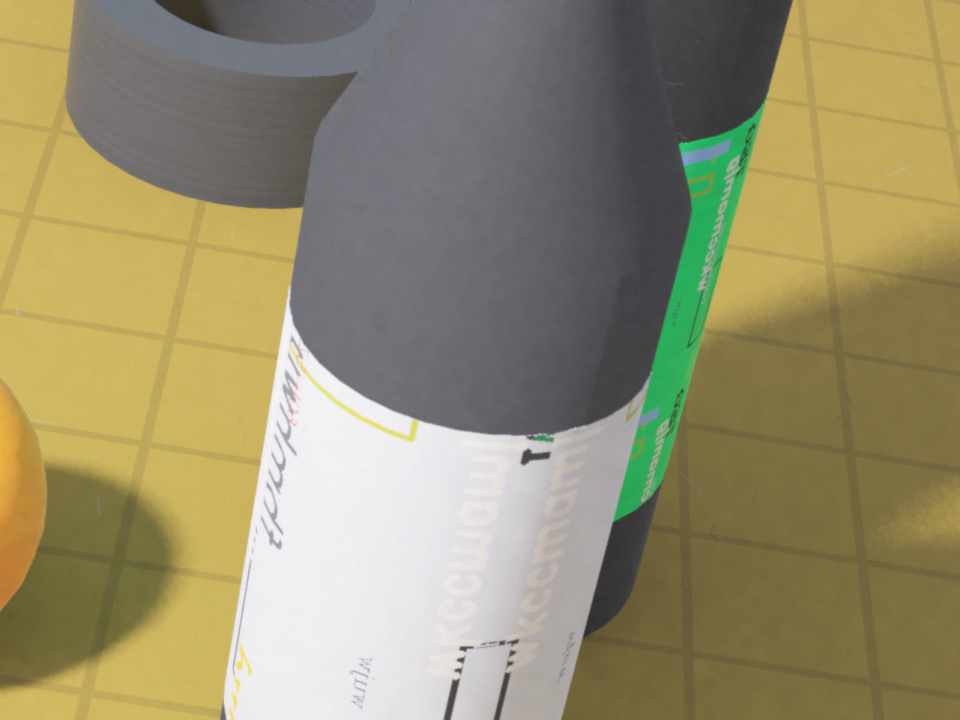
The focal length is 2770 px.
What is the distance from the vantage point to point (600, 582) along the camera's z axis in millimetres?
714

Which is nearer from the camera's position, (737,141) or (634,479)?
(737,141)

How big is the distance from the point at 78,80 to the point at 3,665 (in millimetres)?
253

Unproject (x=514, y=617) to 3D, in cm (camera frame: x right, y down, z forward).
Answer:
(0.7, 5.3, 56.9)

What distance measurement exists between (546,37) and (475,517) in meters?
0.101

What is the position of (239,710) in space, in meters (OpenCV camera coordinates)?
(-0.053, 0.077, 0.609)

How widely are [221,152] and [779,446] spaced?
7.61 inches

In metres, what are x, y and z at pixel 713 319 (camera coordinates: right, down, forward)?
(0.072, -0.013, 0.856)

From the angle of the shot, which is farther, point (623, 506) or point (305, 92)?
point (305, 92)

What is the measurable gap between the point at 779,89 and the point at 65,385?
1.056 feet

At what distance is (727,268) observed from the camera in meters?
0.881

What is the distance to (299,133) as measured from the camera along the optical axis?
848mm

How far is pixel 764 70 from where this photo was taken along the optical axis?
638 millimetres

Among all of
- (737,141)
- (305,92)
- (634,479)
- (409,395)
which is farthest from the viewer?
(305,92)

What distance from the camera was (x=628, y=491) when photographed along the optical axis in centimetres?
69.8

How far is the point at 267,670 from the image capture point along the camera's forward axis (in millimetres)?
593

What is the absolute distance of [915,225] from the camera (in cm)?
92.2

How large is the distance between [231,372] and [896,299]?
0.739 feet

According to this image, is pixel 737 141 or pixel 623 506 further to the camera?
pixel 623 506

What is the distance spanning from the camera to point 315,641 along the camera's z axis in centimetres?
57.7

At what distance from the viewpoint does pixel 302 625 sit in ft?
1.896

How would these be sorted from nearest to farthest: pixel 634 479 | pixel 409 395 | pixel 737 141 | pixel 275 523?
1. pixel 409 395
2. pixel 275 523
3. pixel 737 141
4. pixel 634 479

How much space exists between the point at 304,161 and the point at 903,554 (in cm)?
22.3
